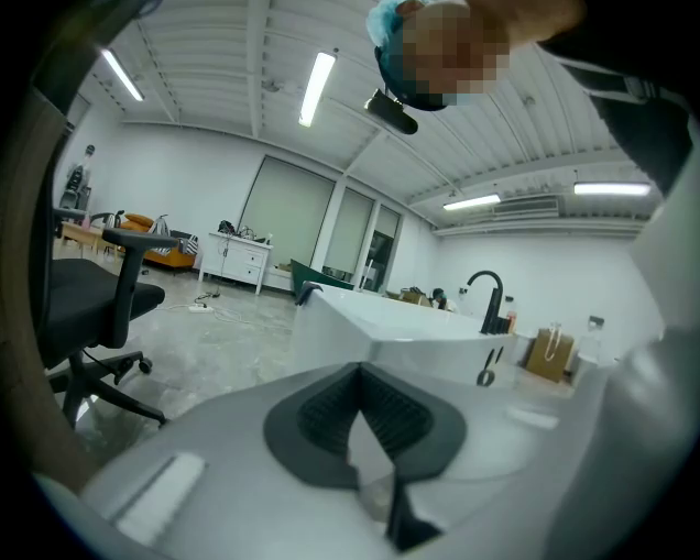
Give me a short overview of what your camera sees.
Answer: The view is a wide, rounded one of a bright room with white walls, a shiny grey floor and long ceiling lights. A white basin with a dark tap is in the middle, with an office chair to the left and an orange sofa and white drawers further back. Someone with a blurred face leans in at the top, and part of your own grey and black gripper fills the bottom.
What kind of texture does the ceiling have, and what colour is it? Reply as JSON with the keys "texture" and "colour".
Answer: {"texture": "ridged", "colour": "white"}
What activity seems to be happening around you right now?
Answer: Unclear; perhaps someone positioning the gripper near a white basin.
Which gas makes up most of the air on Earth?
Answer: Nitrogen
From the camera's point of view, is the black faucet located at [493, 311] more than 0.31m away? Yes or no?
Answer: yes
